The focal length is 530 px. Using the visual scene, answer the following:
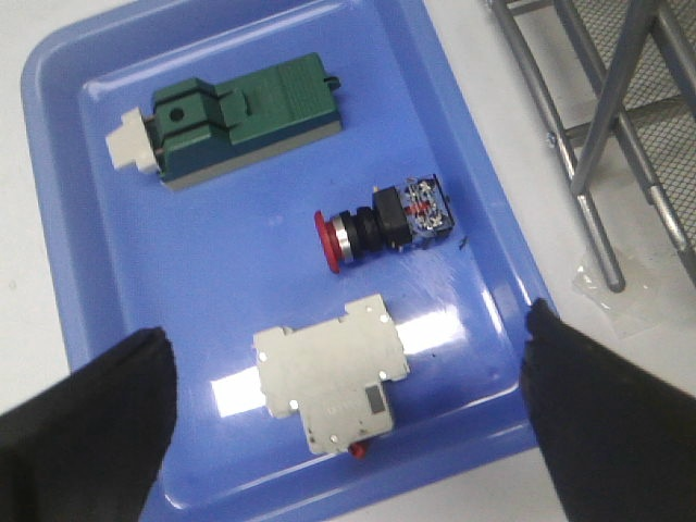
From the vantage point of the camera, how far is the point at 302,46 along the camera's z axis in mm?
369

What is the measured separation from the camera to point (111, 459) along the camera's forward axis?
0.082 m

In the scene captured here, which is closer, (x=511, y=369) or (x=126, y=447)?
(x=126, y=447)

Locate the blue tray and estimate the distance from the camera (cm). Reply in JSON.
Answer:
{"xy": [65, 163], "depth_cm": 34.4}

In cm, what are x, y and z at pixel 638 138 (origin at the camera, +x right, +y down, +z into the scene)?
(13.7, -4.6, 25.4)

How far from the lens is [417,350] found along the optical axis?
1.012 feet

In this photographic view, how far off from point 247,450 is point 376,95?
0.765 ft

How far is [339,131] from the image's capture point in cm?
34.7

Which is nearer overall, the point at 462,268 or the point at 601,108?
the point at 601,108

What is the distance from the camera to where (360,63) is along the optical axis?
360 millimetres

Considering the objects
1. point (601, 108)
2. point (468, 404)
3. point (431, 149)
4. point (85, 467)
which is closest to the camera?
point (85, 467)

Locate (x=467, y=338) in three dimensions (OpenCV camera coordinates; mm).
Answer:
(68, 59, 307)

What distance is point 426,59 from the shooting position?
0.327 meters

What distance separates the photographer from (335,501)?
27.0 cm

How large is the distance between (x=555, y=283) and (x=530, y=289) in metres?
0.037

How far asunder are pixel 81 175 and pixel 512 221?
27.2cm

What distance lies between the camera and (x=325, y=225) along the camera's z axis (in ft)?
0.993

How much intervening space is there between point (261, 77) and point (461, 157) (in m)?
0.132
